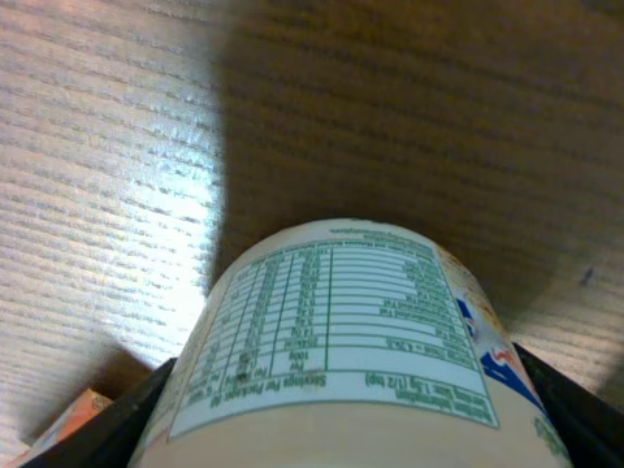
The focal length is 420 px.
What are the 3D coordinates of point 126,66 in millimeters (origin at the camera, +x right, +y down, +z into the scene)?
(-35, -32, 82)

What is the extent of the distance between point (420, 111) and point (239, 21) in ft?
0.121

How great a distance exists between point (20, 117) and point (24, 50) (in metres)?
0.014

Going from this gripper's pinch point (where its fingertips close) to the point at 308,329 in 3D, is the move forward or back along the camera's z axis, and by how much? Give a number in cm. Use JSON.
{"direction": "back", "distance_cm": 2.9}

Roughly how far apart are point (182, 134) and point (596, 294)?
0.099 meters

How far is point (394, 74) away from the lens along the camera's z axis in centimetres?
7.7

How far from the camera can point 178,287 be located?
10.6 centimetres

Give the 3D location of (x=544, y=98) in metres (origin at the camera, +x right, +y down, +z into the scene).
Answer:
(0.043, -0.025, 0.076)

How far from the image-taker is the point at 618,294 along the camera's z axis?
0.093 m

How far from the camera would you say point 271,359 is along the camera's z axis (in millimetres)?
63

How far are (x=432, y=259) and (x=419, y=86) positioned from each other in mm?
33

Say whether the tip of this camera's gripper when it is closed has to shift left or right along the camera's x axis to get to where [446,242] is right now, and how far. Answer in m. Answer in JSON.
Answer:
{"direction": "right", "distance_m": 0.025}

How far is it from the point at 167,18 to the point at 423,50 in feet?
0.153

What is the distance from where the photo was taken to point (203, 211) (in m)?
0.095

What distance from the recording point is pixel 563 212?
0.086 m

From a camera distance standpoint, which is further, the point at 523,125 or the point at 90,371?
the point at 90,371

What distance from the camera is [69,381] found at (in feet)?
0.417

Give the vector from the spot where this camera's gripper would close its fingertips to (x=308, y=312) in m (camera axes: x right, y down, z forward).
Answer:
(-0.005, -0.022, -0.026)

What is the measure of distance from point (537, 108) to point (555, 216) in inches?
0.94

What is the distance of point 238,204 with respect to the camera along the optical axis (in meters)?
0.093

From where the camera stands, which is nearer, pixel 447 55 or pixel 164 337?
pixel 447 55

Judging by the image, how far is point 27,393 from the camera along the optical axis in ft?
0.432

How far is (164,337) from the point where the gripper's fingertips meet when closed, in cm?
4.8

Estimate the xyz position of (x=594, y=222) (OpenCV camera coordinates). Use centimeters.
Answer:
(6.0, -0.2, 8.6)
